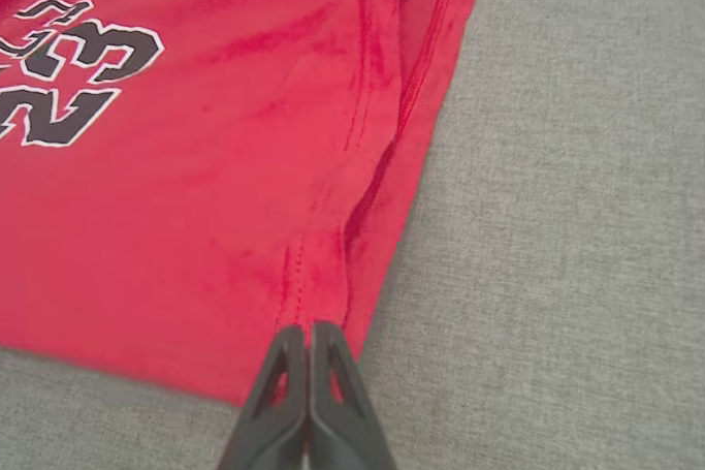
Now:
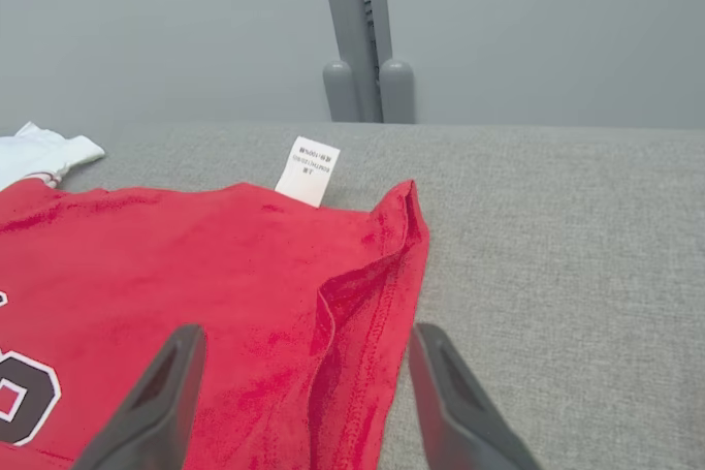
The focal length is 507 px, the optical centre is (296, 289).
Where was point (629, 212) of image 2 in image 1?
out of view
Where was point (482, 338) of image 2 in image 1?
[562, 87]
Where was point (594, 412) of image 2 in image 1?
[682, 143]
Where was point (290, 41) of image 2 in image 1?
out of view
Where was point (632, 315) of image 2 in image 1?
out of view
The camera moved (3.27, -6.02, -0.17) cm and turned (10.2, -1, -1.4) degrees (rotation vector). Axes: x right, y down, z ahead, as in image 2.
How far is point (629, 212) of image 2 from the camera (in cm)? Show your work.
Same point in image 1: out of view, so can't triangulate
Depth ≈ 23.4 cm
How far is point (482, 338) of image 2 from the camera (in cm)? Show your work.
Same point in image 1: (562, 87)
Lens distortion: small
With the camera's turn undone = (562, 87) rotated by (-10.2, 1, 1.4) degrees = (563, 191)
Shift in y = 191 - 338 = -147 px
Pixels from centre = 191 - 289 = -98 px
Depth = (focal length * move down - pixels from centre * move ahead) / shift = (507 * (-6.02) - (-98) * (-0.17)) / (-147) = (-3052.14 - 16.66) / (-147) = -3068.8 / (-147) = 20.9 cm
